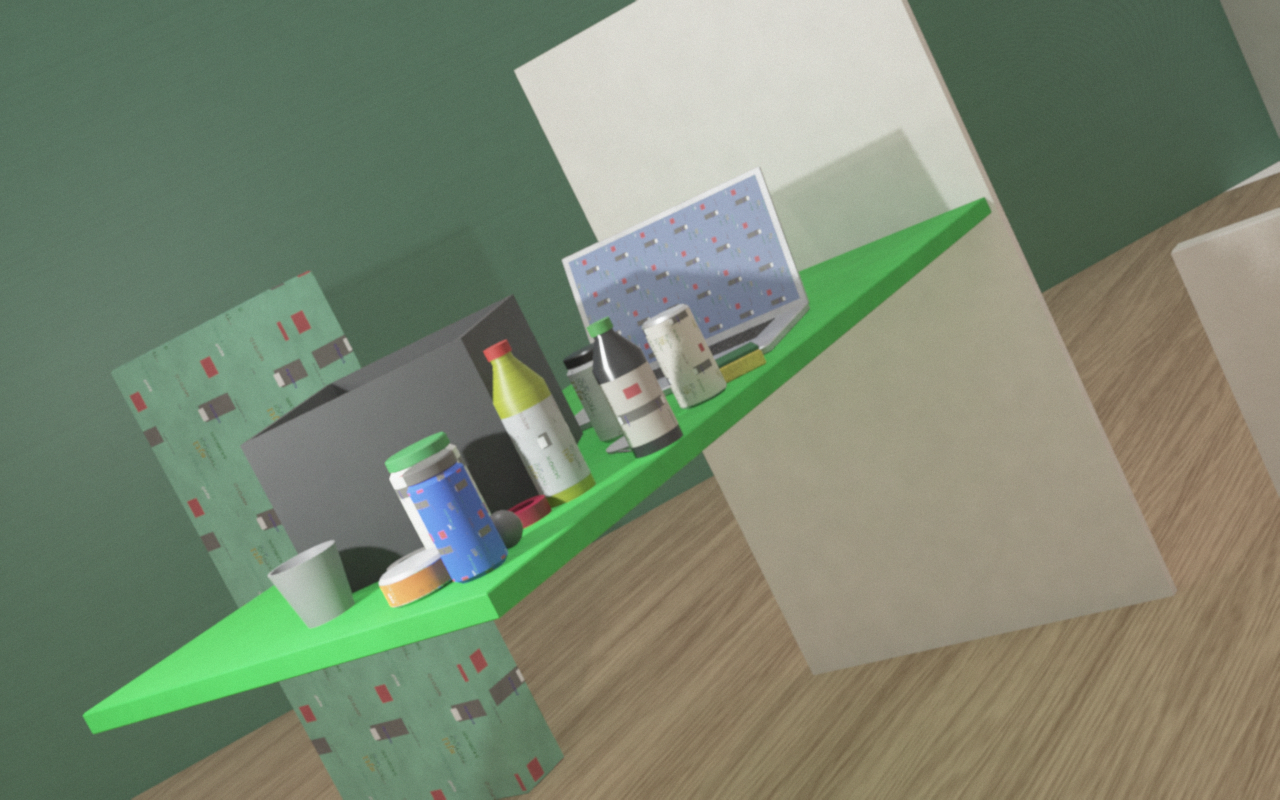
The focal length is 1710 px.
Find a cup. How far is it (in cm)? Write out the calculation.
Position in the image: (315, 584)
Opposite edges: (288, 600), (344, 572)
Size in the image = sqrt((344 - 288)^2 + (600 - 572)^2) = 63 px
Actual size: about 7.1 cm
Depth = focal length * actual size / size in the image = 1710 * 7.1 / 63 = 192.7 cm
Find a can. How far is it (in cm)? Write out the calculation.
Position in the image: (684, 357)
Opposite edges: (662, 312), (706, 401)
Size in the image = sqrt((706 - 662)^2 + (401 - 312)^2) = 99 px
Actual size: about 12.5 cm
Depth = focal length * actual size / size in the image = 1710 * 12.5 / 99 = 215.9 cm
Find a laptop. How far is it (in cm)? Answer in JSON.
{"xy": [698, 268], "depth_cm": 260.0}
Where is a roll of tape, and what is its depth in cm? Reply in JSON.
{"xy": [532, 510], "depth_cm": 194.0}
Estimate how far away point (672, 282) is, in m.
2.619
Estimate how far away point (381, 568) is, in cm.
205.8
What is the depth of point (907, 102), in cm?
282.1
